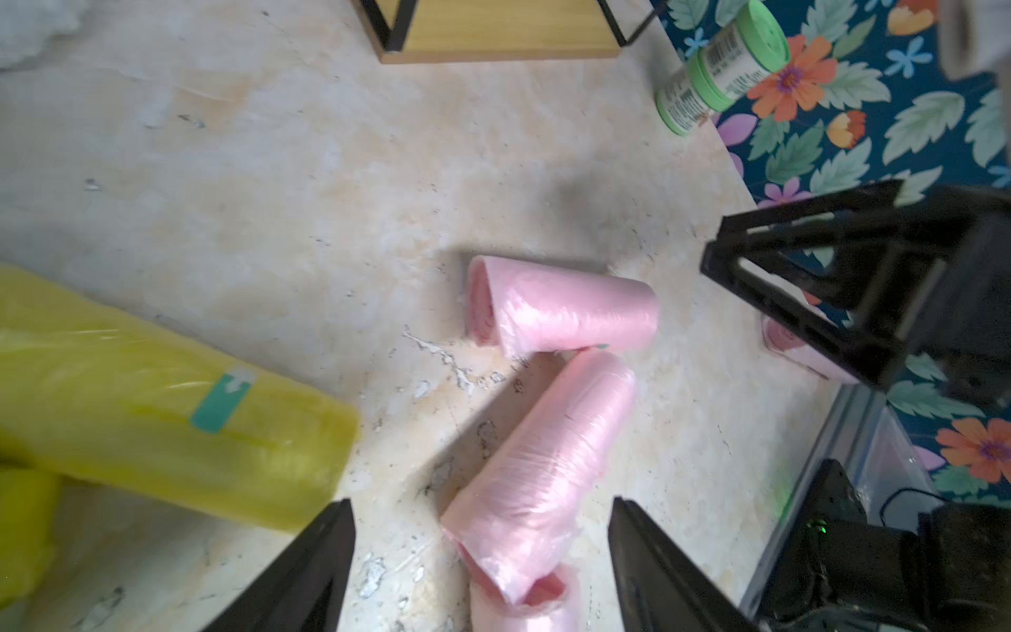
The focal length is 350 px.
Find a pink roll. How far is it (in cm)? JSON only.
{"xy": [535, 308], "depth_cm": 20.4}
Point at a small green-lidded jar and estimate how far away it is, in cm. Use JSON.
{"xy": [745, 53], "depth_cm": 34.2}
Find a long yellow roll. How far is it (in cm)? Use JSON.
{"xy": [131, 409], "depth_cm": 11.6}
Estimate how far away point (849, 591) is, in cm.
27.9
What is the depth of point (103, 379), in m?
0.114
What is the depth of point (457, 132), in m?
0.269
